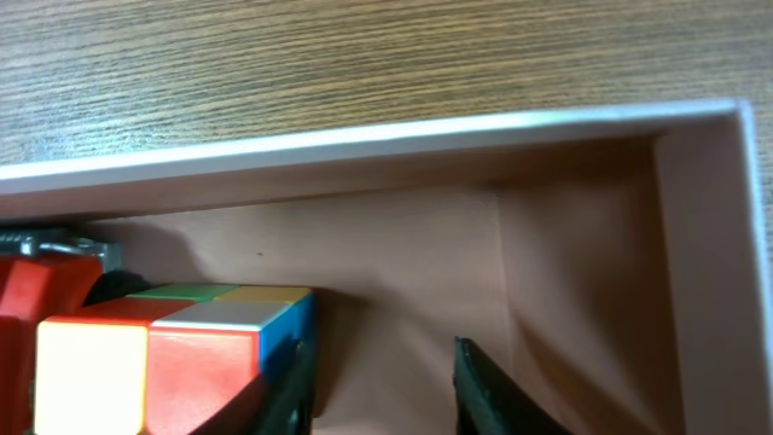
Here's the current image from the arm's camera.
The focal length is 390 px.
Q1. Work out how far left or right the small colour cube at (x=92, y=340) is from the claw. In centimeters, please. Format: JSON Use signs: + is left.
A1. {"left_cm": 6}

